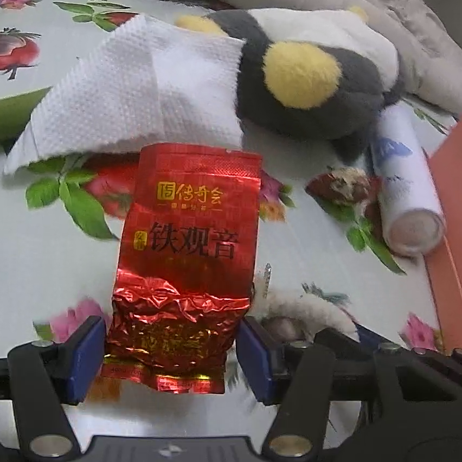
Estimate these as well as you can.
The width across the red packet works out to 53 mm.
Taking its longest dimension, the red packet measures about 97 mm.
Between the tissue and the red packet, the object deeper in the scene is the tissue.
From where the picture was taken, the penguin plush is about 256 mm away.
